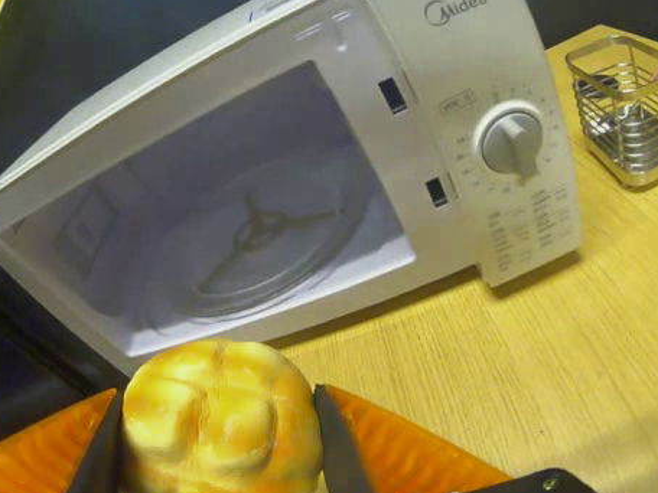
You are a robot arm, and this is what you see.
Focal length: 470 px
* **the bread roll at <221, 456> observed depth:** 0.109 m.
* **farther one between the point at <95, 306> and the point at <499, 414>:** The point at <95, 306>.
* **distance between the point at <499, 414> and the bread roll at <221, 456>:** 0.187 m.
